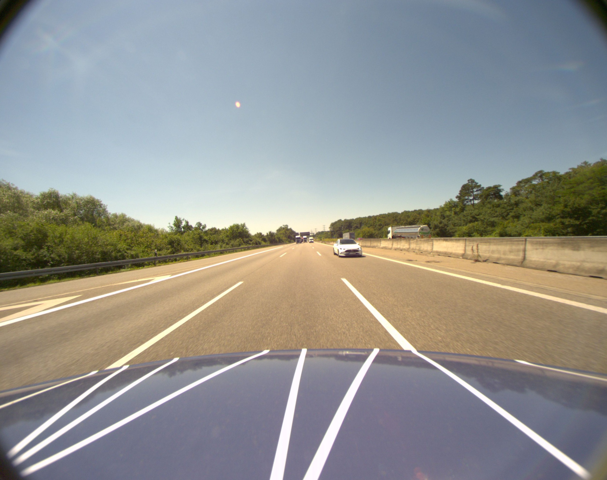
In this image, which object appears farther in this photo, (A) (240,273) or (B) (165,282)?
(A) (240,273)

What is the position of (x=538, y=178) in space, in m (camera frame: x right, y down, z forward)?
(70.19, -19.02, 63.87)

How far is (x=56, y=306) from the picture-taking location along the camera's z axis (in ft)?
21.2

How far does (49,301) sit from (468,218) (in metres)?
62.8

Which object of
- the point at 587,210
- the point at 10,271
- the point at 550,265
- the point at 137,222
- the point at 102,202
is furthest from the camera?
the point at 137,222

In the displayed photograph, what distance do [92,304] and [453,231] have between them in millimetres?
66119

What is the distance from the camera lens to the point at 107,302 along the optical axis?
6.40 meters

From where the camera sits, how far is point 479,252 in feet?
34.7

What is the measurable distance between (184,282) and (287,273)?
4532 millimetres

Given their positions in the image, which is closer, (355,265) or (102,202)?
(355,265)

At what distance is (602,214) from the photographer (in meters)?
27.8

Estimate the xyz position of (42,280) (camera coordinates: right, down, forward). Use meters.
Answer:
(-14.77, 2.15, 12.02)

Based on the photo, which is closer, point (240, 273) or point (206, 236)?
point (240, 273)

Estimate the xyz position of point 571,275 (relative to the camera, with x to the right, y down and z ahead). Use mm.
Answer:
(8569, 1053, 6834)

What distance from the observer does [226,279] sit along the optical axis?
374 inches

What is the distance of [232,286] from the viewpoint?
25.5 ft

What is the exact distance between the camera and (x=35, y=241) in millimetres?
13056

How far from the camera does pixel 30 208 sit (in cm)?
3127

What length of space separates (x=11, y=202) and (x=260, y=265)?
35.1 m

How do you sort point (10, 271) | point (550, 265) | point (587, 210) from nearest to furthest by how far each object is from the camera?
point (550, 265)
point (10, 271)
point (587, 210)

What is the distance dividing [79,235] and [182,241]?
12.2 metres

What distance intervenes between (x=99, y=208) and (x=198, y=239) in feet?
66.1

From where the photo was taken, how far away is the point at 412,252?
18.3 m
